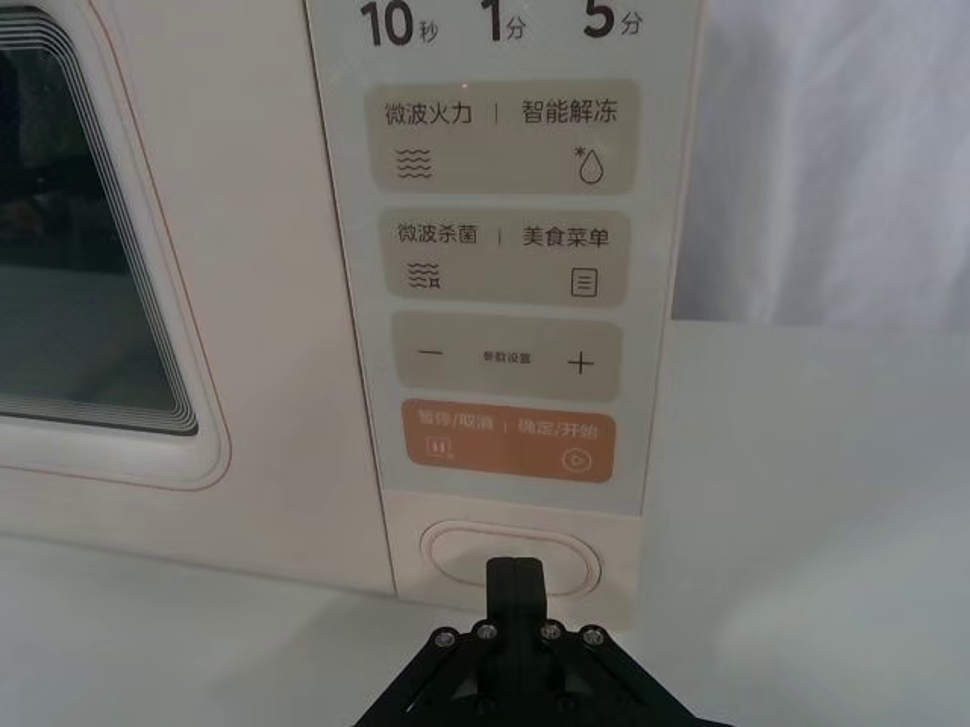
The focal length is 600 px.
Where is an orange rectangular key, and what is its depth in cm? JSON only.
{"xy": [508, 439], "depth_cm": 16.5}
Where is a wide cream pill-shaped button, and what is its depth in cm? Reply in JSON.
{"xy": [456, 553], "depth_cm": 19.2}
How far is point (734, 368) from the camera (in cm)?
37.0
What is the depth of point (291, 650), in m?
0.209
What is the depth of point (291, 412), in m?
0.177
